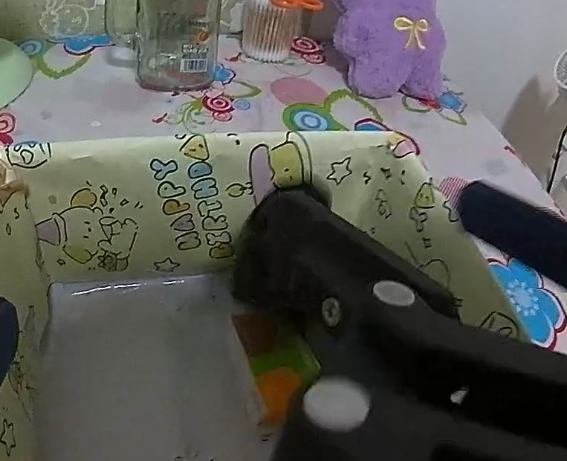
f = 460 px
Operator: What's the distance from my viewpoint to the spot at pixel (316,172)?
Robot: roughly 0.216m
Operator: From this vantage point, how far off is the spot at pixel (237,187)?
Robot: roughly 0.208m
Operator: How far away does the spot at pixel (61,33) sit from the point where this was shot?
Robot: roughly 0.443m
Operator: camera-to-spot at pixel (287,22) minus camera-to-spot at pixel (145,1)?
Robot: roughly 0.109m
